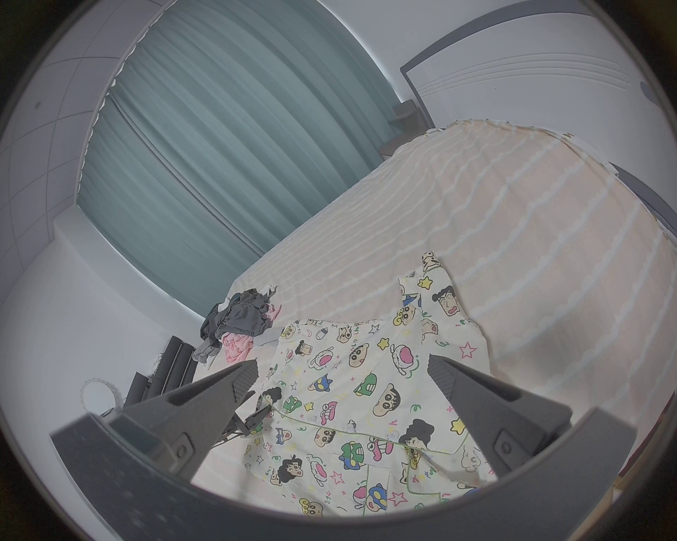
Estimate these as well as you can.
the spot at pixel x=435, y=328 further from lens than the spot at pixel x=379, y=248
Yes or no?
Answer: No
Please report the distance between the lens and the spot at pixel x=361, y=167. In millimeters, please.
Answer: 1317
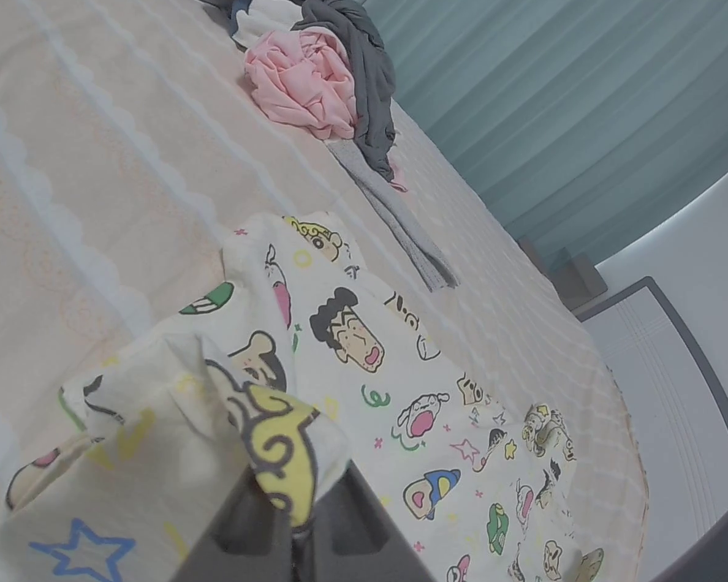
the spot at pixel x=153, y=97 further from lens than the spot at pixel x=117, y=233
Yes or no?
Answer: Yes
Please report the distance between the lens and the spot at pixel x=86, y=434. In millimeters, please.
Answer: 81
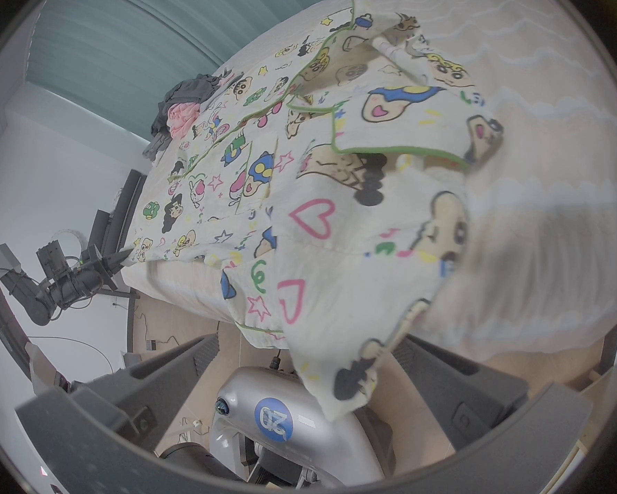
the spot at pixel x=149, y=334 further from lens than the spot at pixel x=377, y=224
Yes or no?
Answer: Yes
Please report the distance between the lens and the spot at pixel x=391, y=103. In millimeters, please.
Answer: 86
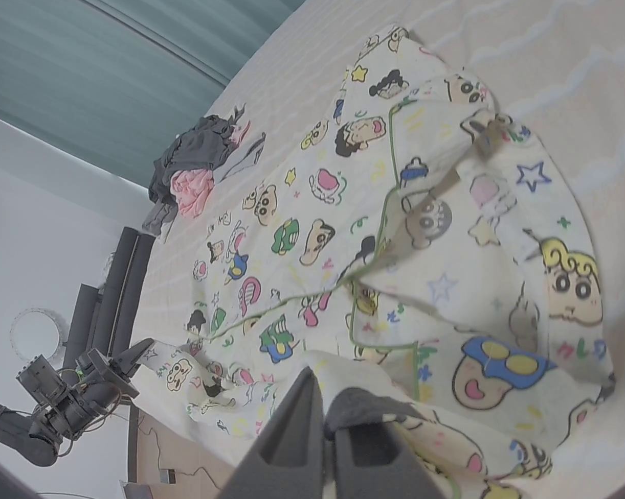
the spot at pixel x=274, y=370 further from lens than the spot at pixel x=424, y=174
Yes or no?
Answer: Yes
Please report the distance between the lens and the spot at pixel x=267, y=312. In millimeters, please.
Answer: 303
